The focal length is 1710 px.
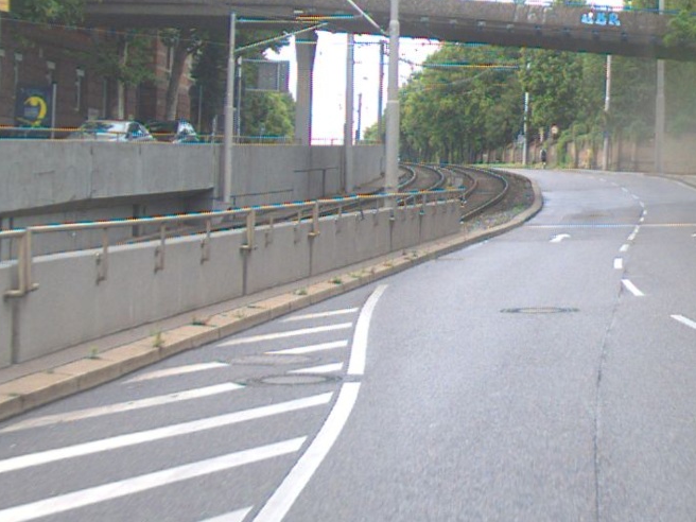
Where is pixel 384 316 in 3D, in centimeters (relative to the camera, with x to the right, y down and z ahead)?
(39, 55, 1809)

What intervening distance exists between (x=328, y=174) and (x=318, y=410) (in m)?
55.5

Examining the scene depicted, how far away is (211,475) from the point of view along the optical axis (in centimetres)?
878

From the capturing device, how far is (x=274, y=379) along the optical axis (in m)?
12.8

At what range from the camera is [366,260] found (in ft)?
85.6

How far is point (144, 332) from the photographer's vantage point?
15039mm

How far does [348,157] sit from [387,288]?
47725mm

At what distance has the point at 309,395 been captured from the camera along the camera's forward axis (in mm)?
11910

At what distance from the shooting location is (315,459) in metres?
9.35

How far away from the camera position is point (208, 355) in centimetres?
1448

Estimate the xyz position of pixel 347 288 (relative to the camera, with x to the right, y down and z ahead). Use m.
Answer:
(0.00, 0.31, 21.62)

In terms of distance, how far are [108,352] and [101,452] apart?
3984 millimetres

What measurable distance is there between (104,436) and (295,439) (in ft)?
3.80

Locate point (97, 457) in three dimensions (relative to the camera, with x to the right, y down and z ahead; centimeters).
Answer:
(-130, 98, 945)

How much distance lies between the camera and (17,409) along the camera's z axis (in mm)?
10982

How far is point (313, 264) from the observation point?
22353 millimetres

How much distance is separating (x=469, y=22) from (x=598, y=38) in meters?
4.56
